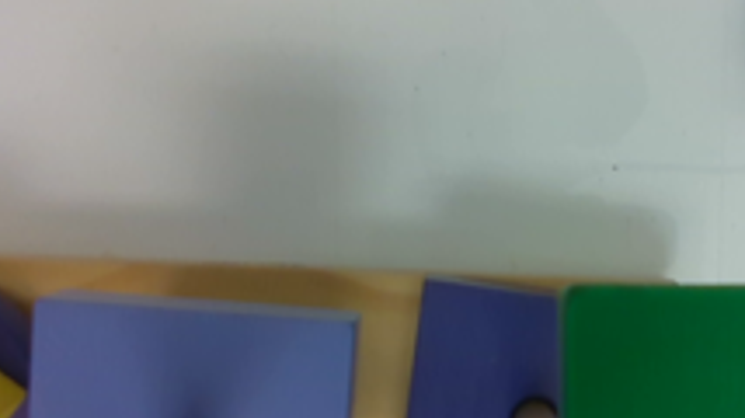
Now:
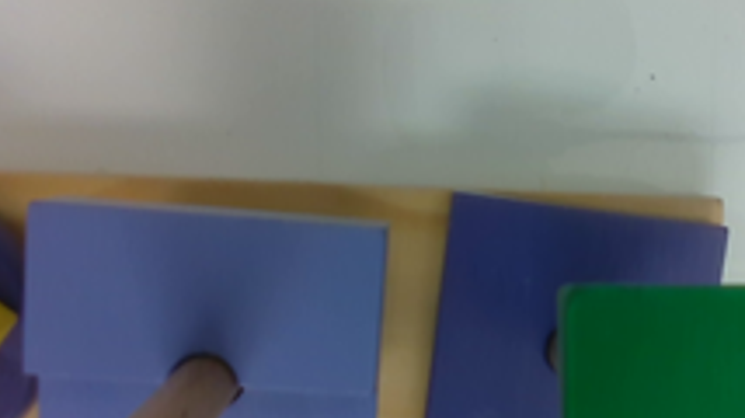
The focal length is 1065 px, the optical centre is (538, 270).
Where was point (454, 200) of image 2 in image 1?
[426, 286]
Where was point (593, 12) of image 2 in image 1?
[560, 109]
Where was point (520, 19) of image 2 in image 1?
[493, 115]
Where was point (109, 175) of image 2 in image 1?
[113, 259]
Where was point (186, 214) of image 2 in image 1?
[175, 309]
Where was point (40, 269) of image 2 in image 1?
[44, 359]
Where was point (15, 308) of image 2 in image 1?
[23, 385]
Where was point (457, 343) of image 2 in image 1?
[428, 416]
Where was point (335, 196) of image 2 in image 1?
[320, 279]
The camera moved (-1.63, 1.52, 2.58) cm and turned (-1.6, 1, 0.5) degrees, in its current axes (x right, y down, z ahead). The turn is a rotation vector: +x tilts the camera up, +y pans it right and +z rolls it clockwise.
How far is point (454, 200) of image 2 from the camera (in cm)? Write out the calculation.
Same point in image 1: (426, 286)
Lens distortion: small
Without the rotation = (426, 286) rotated by (1.6, -1, -0.5) degrees = (407, 257)
Disparity in y = 257 - 200 = 57 px
Pixels from centre = 257 - 270 = -13 px
Depth = (focal length * move down - pixels from centre * move ahead) / disparity = (1065 * 1.52 - (-13) * 2.58) / 57 = (1618.8 - (-33.54)) / 57 = 1652.34 / 57 = 29.0 cm
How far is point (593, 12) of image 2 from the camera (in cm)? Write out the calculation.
Same point in image 1: (560, 109)
Lens distortion: small
Without the rotation = (560, 109) rotated by (1.6, -1, -0.5) degrees = (540, 78)
Disparity in y = 78 - 12 = 66 px
Pixels from centre = 78 - 270 = -192 px
Depth = (focal length * move down - pixels from centre * move ahead) / disparity = (1065 * 1.52 - (-192) * 2.58) / 66 = (1618.8 - (-495.36)) / 66 = 2114.16 / 66 = 32.0 cm
